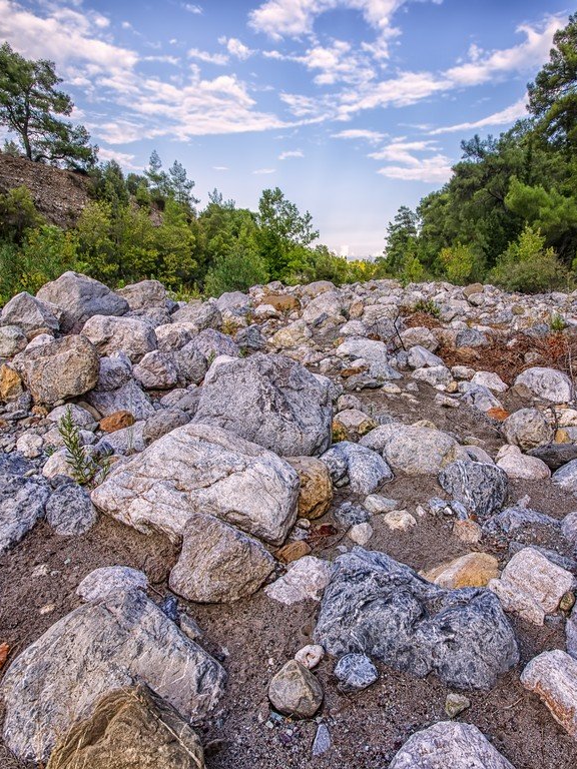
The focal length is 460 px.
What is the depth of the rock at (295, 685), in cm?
154.4
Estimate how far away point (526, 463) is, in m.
3.281
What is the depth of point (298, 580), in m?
2.086
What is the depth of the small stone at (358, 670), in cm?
163.0
